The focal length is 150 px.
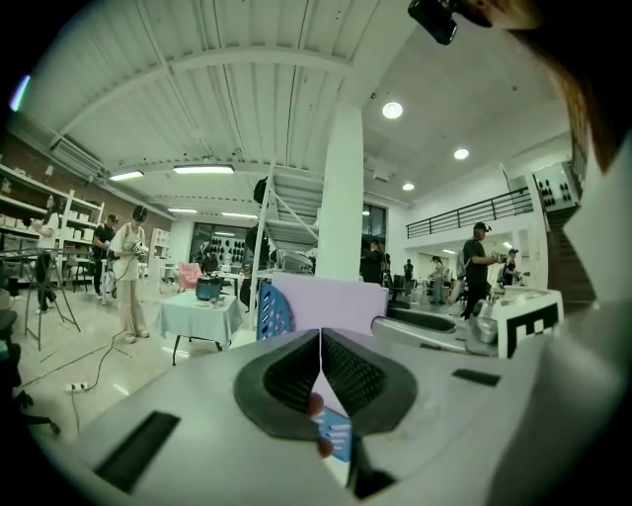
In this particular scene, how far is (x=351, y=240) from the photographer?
959 mm

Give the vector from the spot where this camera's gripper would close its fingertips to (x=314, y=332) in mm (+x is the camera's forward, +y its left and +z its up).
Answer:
(-10, 11, -3)

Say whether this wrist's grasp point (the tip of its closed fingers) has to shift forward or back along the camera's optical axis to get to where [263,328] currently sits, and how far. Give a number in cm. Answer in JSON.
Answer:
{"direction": "forward", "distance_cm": 17.2}

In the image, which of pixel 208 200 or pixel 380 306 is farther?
pixel 208 200

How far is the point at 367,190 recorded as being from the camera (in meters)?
6.87

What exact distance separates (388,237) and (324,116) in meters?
6.46

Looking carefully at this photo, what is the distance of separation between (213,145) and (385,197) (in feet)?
24.97

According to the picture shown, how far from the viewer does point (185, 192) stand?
3390mm

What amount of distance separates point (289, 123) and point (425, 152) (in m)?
5.64

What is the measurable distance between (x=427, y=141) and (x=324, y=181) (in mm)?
5741

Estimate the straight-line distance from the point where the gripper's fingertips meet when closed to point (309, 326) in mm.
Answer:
128

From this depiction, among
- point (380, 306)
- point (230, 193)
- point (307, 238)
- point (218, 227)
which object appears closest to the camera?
point (380, 306)

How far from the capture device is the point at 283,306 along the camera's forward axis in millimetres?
247

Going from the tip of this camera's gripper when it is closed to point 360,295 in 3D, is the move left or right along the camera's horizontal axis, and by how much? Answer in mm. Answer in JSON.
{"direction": "right", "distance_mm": 45}

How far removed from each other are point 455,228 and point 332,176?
20.621 ft

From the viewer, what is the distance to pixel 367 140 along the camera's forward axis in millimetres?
4510

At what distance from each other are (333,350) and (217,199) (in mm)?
5282

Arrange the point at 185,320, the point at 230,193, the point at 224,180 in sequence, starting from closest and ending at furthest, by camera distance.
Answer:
1. the point at 185,320
2. the point at 224,180
3. the point at 230,193

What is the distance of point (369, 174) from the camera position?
19.513 ft

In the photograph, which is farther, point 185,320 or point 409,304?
point 409,304

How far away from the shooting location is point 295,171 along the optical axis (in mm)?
1241

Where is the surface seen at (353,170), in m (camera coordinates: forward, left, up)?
(1.003, -0.258, 0.624)

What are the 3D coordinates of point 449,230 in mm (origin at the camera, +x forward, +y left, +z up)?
(4730, -5204, 942)

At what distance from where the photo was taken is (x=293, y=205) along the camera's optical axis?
1.81 m

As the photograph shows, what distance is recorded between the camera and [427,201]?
6.00 metres

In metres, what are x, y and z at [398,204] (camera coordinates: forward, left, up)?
(7.155, -4.272, 2.691)

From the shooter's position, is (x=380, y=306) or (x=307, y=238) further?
(x=307, y=238)
